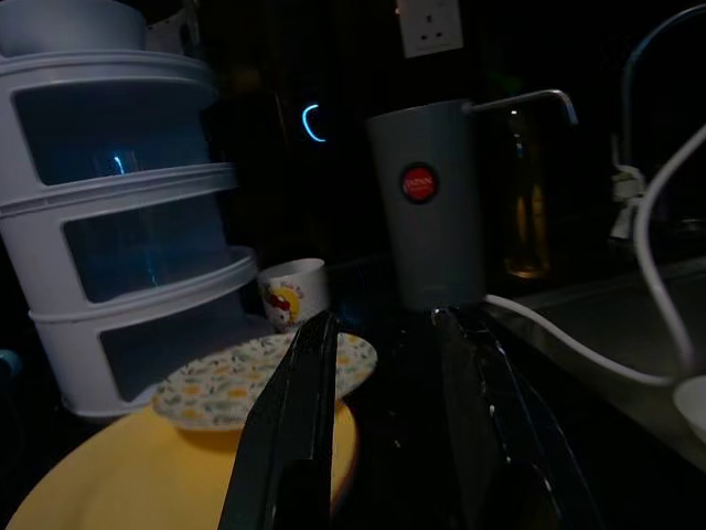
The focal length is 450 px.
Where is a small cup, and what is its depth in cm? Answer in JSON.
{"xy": [292, 286], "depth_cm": 52.7}
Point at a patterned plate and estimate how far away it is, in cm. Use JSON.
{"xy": [210, 394], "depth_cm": 37.5}
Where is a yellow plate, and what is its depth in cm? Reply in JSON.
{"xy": [143, 475], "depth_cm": 30.9}
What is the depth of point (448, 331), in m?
0.100
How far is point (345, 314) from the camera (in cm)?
60.3
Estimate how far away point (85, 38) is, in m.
0.400
